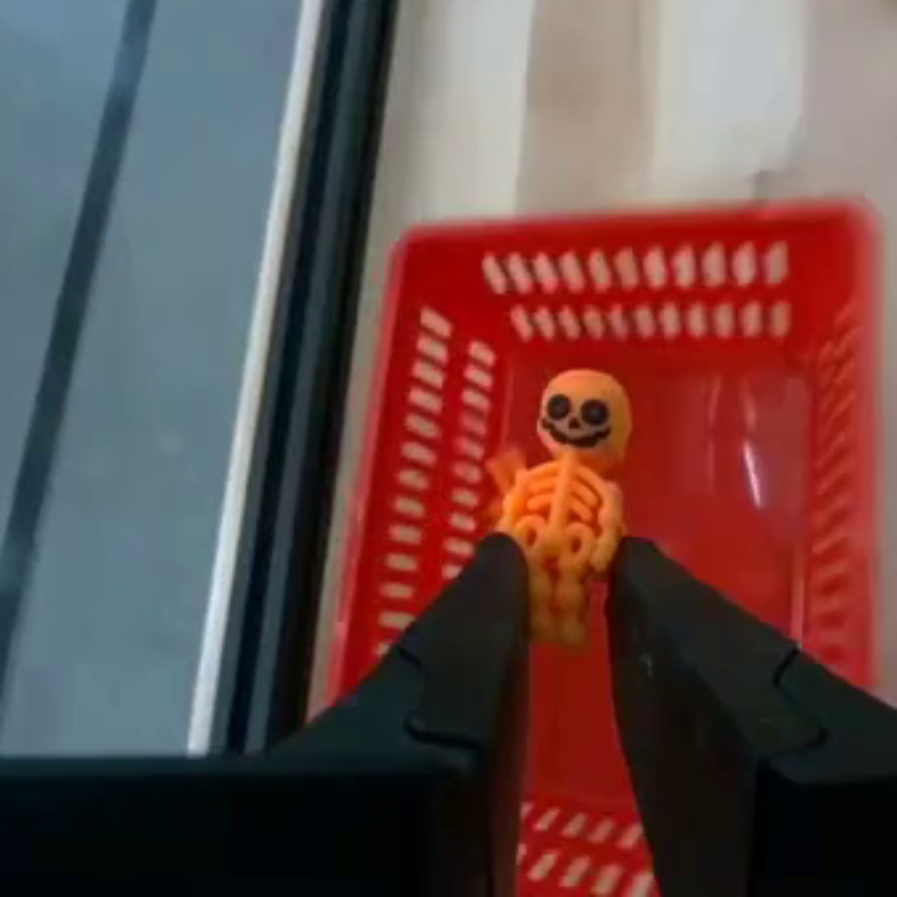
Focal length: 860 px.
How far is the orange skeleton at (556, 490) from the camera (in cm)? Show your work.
Real size ≈ 3.5 cm
Opposite edges: (545, 639), (566, 370)
Size in pixels = √((566 − 545)² + (639 − 370)²) = 270 px
Distance from the camera = focal length × real size / size in pixels = 860 × 3.5 / 270 = 11.1 cm
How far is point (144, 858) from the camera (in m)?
0.036
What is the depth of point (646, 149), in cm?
26.0
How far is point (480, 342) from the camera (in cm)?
24.3
